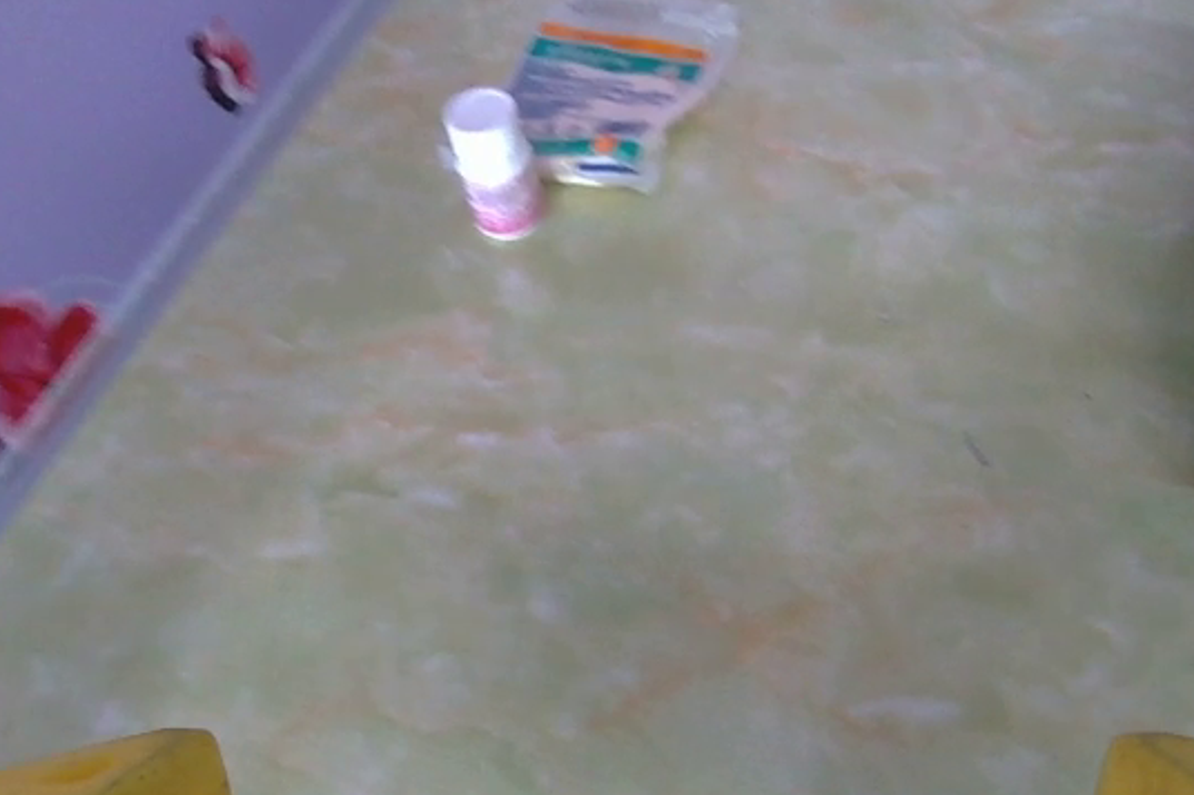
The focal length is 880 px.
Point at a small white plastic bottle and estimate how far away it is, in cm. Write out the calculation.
Position in the image: (488, 161)
Edges: (468, 89), (520, 236)
Size in pixels = √((520 - 468)² + (236 - 89)²) = 156 px
Physical size ≈ 5.6 cm
Depth = focal length · physical size / size in pixels = 880 · 5.6 / 156 = 31.6 cm
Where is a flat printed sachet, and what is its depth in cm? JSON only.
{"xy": [615, 83], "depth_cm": 38.0}
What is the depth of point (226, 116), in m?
0.45
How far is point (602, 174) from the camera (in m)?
0.34
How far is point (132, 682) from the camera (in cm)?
26.3
